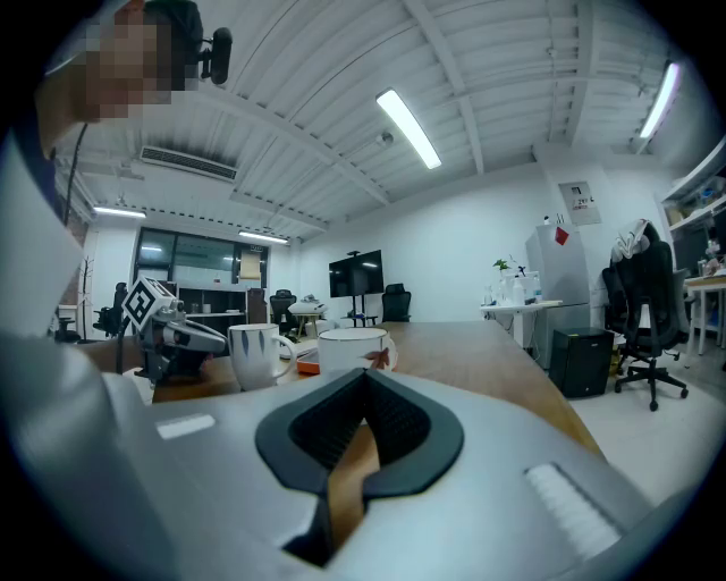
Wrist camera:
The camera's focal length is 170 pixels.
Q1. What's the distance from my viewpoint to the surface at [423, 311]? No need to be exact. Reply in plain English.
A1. The camera sees the surface at [423, 311] at a depth of 2.6 metres.

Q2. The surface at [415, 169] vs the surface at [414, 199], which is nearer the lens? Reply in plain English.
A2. Between the surface at [414, 199] and the surface at [415, 169], the nearer to the camera turns out to be the surface at [415, 169].

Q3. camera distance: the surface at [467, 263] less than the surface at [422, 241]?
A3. yep

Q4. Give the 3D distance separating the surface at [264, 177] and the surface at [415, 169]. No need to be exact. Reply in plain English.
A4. The distance separating the surface at [264, 177] and the surface at [415, 169] is roughly 2.5 metres.

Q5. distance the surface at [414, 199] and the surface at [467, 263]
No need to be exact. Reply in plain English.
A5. The Euclidean distance from the surface at [414, 199] to the surface at [467, 263] measures 1.5 metres.

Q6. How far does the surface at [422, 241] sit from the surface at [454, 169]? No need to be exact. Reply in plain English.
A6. In the real scene, the surface at [454, 169] and the surface at [422, 241] are separated by 1.4 metres, point to point.

